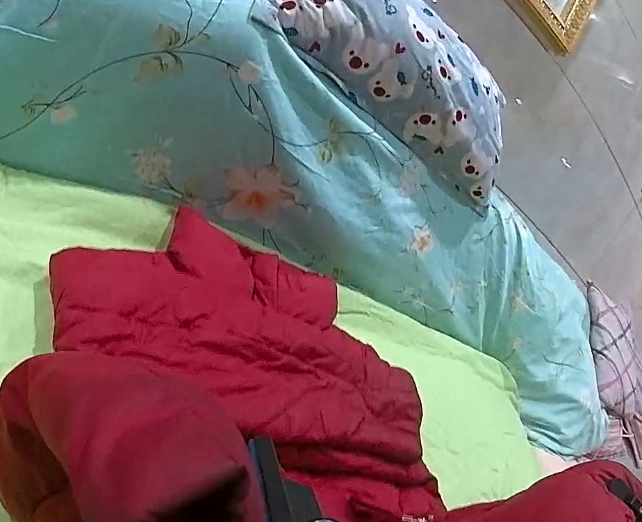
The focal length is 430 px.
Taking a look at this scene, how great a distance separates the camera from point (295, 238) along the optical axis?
0.67 metres

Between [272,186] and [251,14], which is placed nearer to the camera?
[251,14]

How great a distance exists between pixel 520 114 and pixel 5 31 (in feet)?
3.52

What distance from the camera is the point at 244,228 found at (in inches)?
24.91

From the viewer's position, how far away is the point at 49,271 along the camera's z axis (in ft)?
1.30

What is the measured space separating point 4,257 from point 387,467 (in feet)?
1.56

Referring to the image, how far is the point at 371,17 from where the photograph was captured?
1.860 feet

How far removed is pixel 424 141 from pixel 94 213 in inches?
21.50

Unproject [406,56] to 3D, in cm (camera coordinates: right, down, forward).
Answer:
(14.8, -31.8, 60.8)

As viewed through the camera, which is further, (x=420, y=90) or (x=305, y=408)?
(x=420, y=90)

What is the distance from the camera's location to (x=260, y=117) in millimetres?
543

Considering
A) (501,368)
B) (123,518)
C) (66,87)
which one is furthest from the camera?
(501,368)

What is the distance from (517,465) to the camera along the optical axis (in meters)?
0.71

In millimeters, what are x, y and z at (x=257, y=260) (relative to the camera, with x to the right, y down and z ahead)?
(-87, -1, 583)

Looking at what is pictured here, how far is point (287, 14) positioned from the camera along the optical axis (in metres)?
0.52

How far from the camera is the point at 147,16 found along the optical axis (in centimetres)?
42.4

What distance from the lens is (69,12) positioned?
0.38 m

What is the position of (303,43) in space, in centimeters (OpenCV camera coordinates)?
(-0.7, -30.5, 54.7)

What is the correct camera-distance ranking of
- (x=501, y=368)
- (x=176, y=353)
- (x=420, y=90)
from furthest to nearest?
(x=501, y=368)
(x=420, y=90)
(x=176, y=353)

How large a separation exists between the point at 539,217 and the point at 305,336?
1046 mm

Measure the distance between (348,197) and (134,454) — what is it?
0.61 meters

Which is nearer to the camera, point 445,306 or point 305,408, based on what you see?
point 305,408

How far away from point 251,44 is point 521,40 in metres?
0.76
